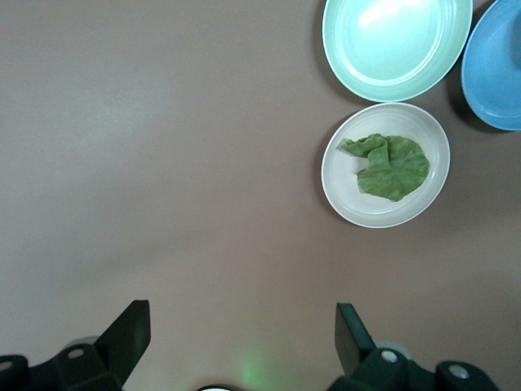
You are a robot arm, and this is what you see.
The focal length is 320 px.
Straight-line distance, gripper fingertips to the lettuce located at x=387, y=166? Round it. around 16 in
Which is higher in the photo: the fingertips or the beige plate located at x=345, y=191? the beige plate located at x=345, y=191
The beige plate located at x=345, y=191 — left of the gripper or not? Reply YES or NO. NO
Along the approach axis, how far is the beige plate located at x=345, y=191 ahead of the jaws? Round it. around 14 in
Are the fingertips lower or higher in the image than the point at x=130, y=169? lower
